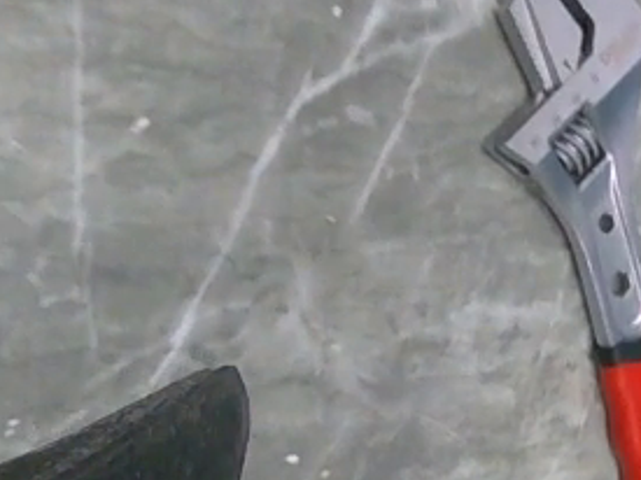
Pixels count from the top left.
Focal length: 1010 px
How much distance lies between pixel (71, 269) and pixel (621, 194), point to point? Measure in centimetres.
The Euclidean distance from pixel (71, 269) to pixel (621, 194) measures 16.3 centimeters.
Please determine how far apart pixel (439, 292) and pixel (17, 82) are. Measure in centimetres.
Straight-line distance, pixel (439, 292) to pixel (17, 82): 12.5 centimeters.
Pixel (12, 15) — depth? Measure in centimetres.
Seen from the camera, pixel (12, 15) lies at a depth of 26.4 centimeters.
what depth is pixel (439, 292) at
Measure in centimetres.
The photo places pixel (439, 292) at a depth of 30.5 centimeters.
